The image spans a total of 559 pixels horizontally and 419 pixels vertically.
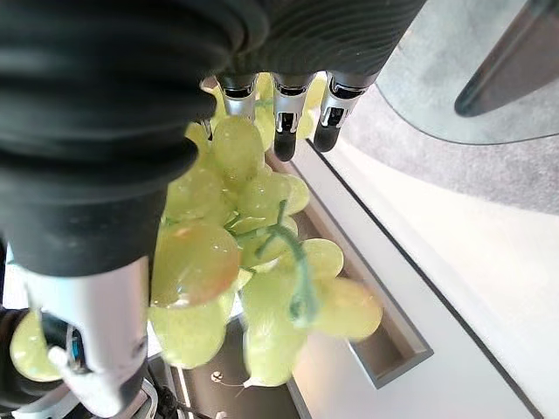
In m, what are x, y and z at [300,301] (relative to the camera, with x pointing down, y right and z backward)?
(0.034, 0.015, -0.119)

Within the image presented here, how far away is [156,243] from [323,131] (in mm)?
114

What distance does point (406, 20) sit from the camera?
0.079 metres

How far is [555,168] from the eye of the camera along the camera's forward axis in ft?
2.493

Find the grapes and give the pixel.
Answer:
(254,263)

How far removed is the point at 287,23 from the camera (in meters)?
0.069

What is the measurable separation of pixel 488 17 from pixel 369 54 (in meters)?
0.584

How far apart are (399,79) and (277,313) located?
72.5 centimetres

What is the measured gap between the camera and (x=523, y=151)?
2.669 ft

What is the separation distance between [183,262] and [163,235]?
0.013 meters

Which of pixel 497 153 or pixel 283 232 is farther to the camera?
pixel 497 153

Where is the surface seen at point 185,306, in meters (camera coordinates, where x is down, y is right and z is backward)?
(0.032, -0.030, -0.104)

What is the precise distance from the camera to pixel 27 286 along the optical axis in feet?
0.228

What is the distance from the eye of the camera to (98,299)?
2.93 inches

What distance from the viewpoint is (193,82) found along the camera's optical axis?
57mm

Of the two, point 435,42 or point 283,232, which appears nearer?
point 283,232

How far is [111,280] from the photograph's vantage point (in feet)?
0.240

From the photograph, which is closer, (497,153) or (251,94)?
(251,94)
